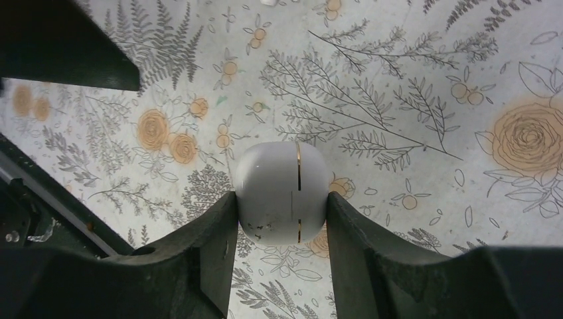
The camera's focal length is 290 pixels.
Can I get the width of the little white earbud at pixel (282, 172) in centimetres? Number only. 4.3
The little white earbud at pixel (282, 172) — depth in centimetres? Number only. 12.9
